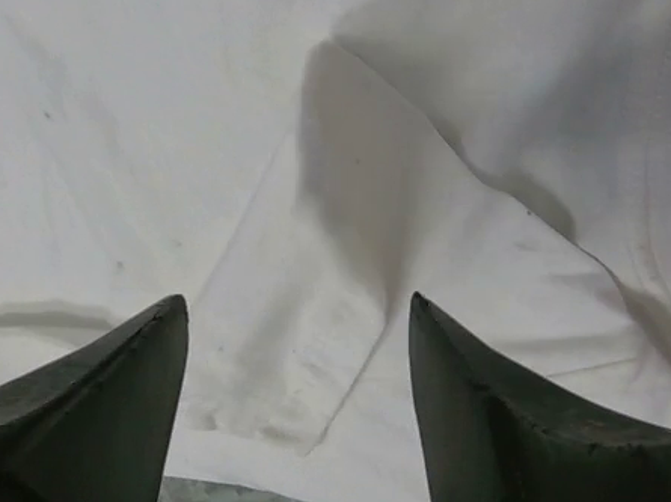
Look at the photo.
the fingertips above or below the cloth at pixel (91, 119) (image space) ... below
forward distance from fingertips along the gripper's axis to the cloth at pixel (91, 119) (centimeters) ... 12
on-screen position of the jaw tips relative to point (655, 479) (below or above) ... above
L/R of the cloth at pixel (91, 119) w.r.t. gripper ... left
